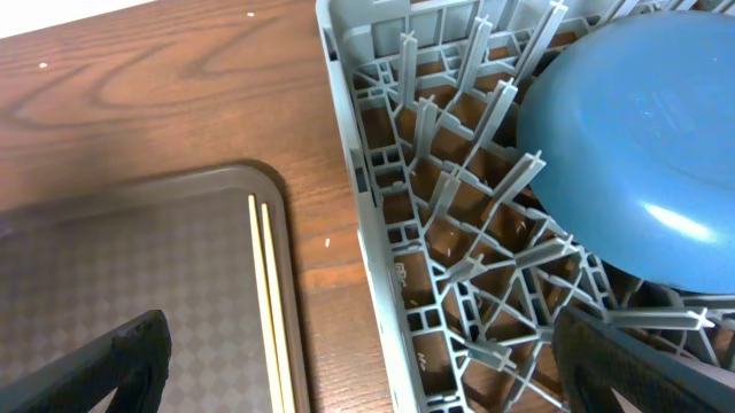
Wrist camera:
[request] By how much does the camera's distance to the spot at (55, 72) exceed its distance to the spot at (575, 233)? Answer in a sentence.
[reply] The gap is 15.1 centimeters.
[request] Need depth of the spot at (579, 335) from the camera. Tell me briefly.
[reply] Approximately 7.7 centimeters.
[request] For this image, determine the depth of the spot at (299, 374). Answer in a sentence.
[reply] I'd say 28.0 centimeters.
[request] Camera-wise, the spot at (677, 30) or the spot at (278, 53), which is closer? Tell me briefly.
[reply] Looks like the spot at (677, 30).
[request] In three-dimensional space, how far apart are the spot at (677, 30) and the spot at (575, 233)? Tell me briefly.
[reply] Estimated: 14.4 centimeters.
